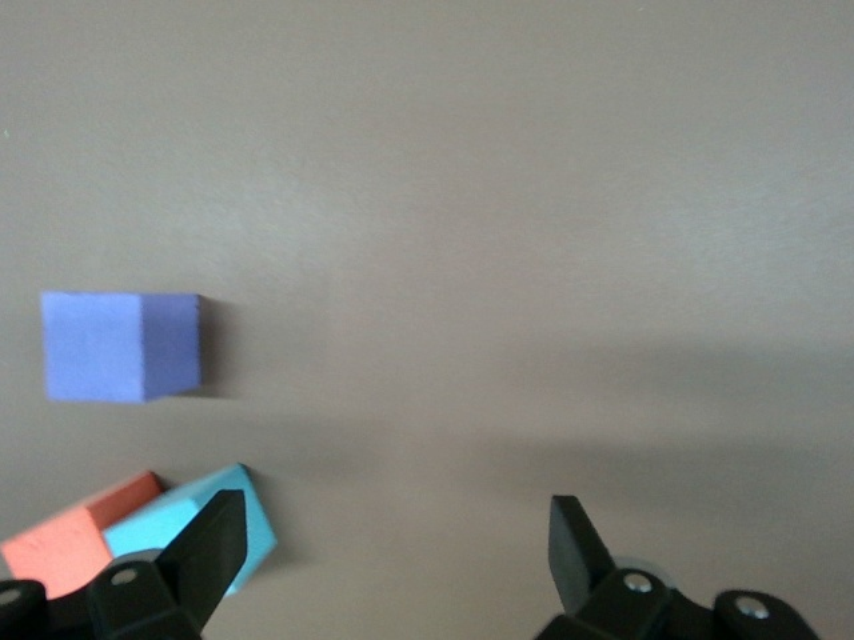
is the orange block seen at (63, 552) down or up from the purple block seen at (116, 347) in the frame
down

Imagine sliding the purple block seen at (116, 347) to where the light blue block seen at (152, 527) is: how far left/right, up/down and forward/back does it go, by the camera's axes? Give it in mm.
right 17 millimeters, down 103 millimeters, forward 6 millimeters

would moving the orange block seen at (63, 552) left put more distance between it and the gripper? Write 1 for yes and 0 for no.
1

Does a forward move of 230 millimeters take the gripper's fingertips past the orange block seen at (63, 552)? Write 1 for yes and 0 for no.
1

